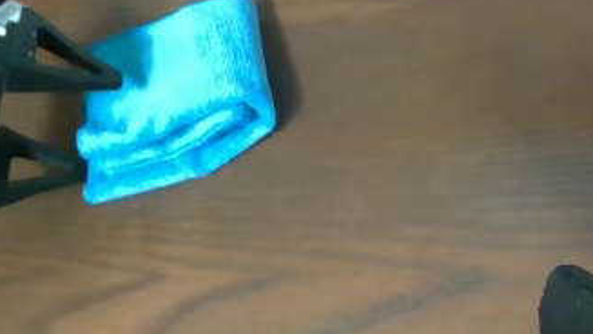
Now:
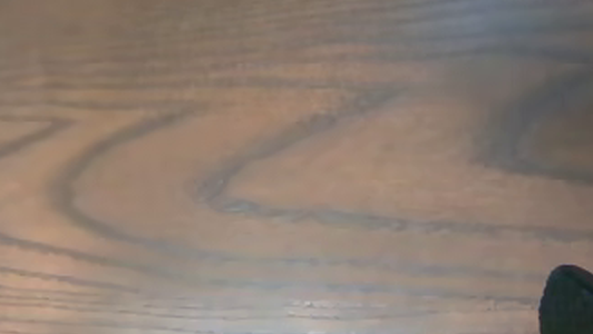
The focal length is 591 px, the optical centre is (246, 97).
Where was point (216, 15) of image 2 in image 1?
[308, 186]
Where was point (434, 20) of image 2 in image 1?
[519, 212]
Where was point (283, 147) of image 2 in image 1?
[370, 324]
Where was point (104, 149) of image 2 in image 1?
[194, 307]
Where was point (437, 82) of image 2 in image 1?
[524, 274]
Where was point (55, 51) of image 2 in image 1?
[154, 206]
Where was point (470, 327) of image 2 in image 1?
out of view
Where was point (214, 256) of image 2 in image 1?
out of view
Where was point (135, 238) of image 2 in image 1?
out of view
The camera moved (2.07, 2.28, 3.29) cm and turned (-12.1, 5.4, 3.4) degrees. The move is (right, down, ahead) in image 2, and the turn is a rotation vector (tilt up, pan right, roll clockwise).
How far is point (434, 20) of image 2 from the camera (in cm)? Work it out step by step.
Match in image 1: (519, 212)
Lens distortion: small
With the camera's turn undone = (519, 212) rotated by (12.1, -5.4, -3.4) degrees = (453, 70)
Shift in y = 70 − 20 = 50 px
Pixels from centre = 70 − 97 = -27 px
Depth = (focal length × move down − pixels from centre × move ahead) / shift = (591 × 2.28 − (-27) × 3.29) / 50 = (1347.48 − (-88.83)) / 50 = 1436.31 / 50 = 28.7 cm
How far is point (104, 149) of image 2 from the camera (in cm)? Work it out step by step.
Match in image 1: (194, 307)
Lens distortion: small
With the camera's turn undone = (194, 307) rotated by (12.1, -5.4, -3.4) degrees = (150, 180)
Shift in x = 150 − 104 = 46 px
Pixels from centre = 150 − 246 = -96 px
Depth = (focal length × move right − pixels from centre × move ahead) / shift = (591 × 2.07 − (-96) × 3.29) / 46 = (1223.37 − (-315.84)) / 46 = 1539.21 / 46 = 33.5 cm
